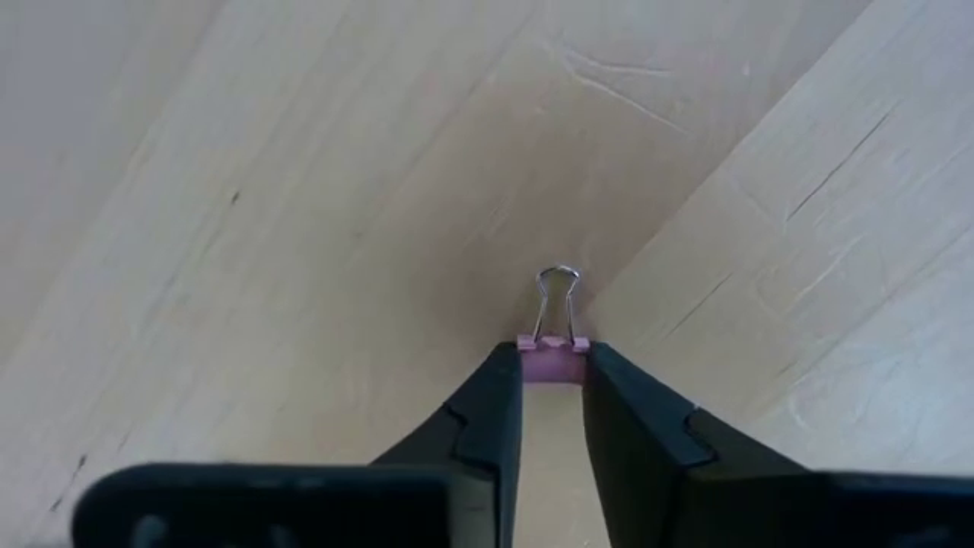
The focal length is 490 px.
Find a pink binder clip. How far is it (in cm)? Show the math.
Pixel: (553, 355)
Endpoints: (551, 381), (558, 265)
Size in the image = √((558 − 551)² + (381 − 265)²) = 116 px
Real size ≈ 2.5 cm
Distance = focal length × real size ÷ size in the image = 490 × 2.5 ÷ 116 = 10.6 cm
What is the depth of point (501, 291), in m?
0.11
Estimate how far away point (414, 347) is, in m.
0.11
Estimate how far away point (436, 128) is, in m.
0.10
